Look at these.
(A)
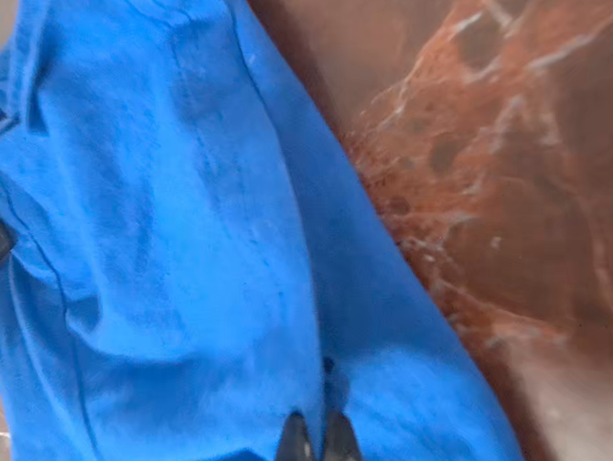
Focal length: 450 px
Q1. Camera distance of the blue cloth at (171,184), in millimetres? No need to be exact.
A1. 142 mm

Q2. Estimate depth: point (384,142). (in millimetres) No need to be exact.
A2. 119 mm

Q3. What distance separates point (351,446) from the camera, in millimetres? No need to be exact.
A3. 86 mm

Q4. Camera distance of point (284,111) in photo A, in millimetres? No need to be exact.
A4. 123 mm

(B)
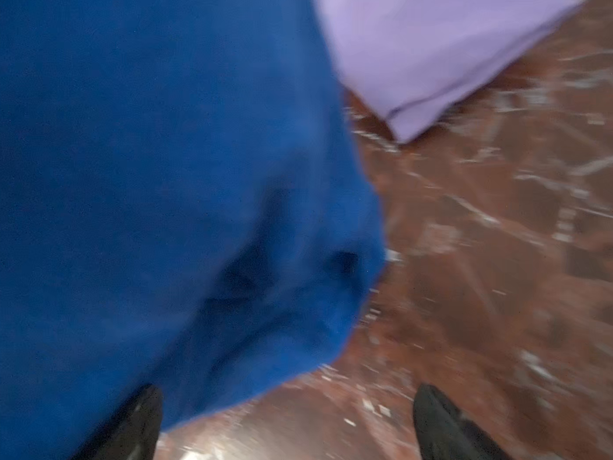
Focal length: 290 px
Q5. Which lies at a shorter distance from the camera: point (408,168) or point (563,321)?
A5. point (563,321)

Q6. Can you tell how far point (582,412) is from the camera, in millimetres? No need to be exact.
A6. 192 mm

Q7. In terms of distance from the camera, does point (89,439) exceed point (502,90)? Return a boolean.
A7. false

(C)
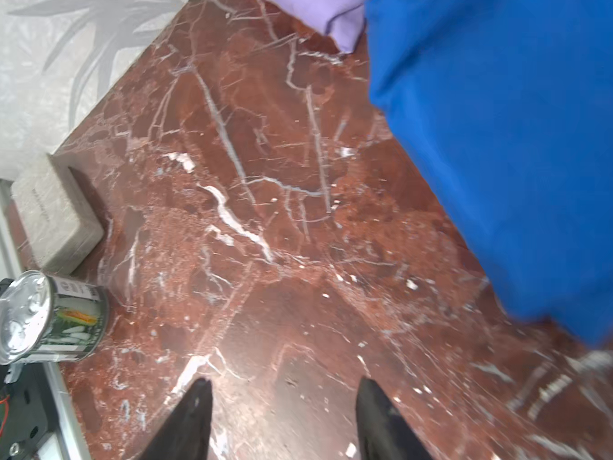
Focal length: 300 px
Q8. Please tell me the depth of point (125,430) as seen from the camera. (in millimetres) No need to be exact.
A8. 259 mm

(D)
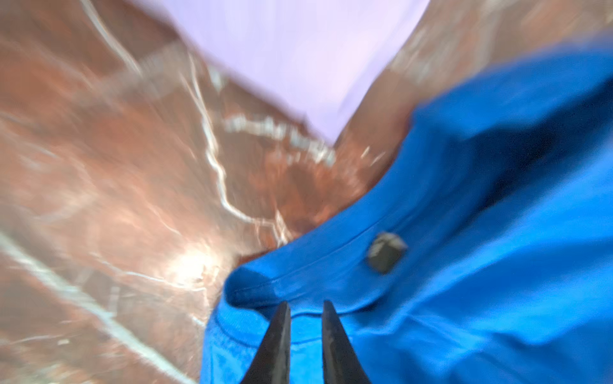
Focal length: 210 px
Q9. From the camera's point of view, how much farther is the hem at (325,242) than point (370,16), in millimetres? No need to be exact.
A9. 53 mm

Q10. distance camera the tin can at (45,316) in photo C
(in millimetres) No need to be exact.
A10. 247 mm

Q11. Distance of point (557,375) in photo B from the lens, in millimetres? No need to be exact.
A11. 202 mm

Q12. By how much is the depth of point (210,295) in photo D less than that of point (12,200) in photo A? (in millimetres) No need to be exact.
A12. 91 mm

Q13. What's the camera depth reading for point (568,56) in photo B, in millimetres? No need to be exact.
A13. 302 mm

